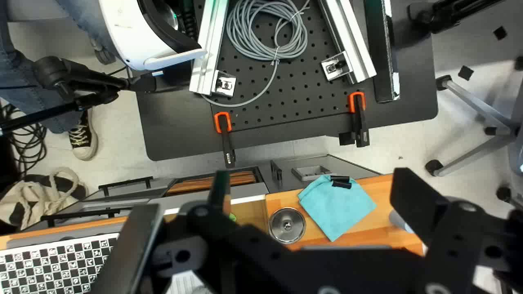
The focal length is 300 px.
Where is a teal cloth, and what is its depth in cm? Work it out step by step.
Position in the image: (336, 205)
Edges: (317, 179), (354, 224)
Apparent span = √((354 − 317)² + (224 − 179)²) = 58 px
Real span ≈ 15.1 cm
Distance = focal length × real span ÷ apparent span = 300 × 15.1 ÷ 58 = 78.1 cm
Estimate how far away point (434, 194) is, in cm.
12.7
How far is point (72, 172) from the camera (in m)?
1.31
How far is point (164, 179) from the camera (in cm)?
133.7
